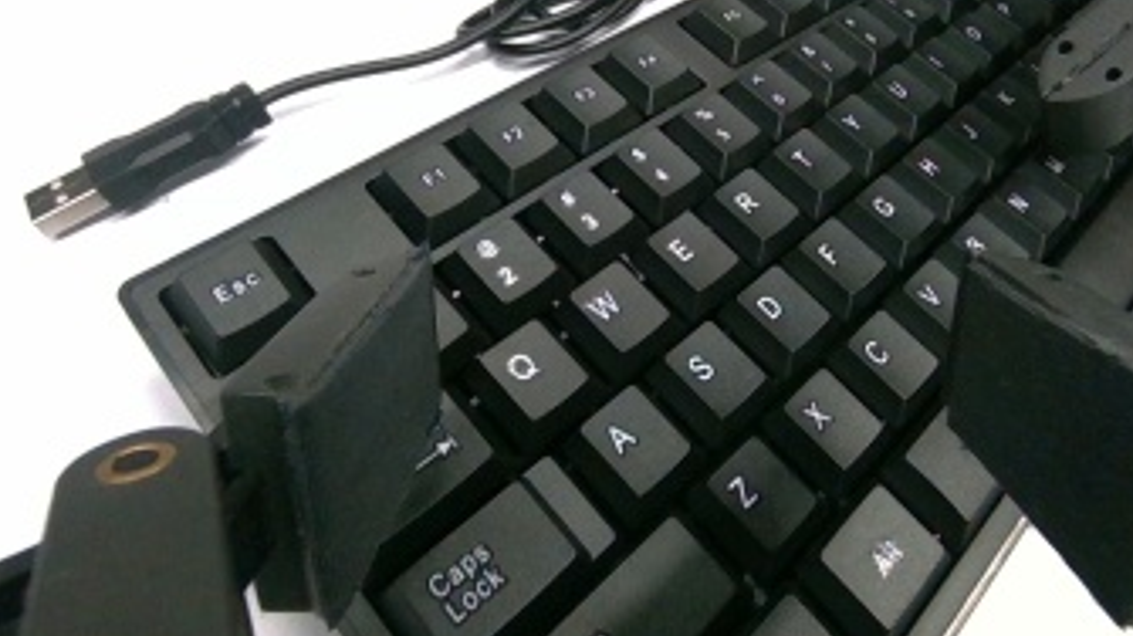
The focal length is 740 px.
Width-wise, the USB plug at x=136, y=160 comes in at 1.2 centimeters.
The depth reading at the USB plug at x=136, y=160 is 14.1 centimeters.
